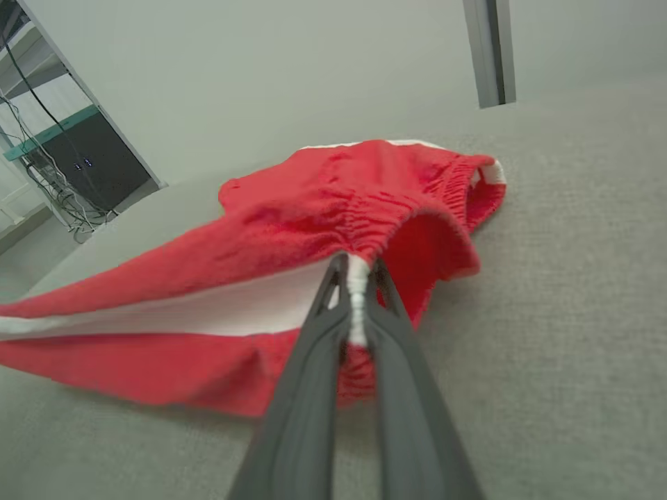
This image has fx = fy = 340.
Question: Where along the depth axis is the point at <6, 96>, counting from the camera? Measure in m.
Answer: 1.236 meters

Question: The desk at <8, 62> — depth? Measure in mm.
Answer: 1091 millimeters

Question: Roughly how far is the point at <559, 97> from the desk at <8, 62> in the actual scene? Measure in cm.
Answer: 153.6 centimeters

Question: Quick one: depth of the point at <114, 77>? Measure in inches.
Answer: 34.3 inches

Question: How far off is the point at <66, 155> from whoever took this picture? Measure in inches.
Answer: 58.3 inches

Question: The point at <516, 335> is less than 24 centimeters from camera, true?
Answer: Yes

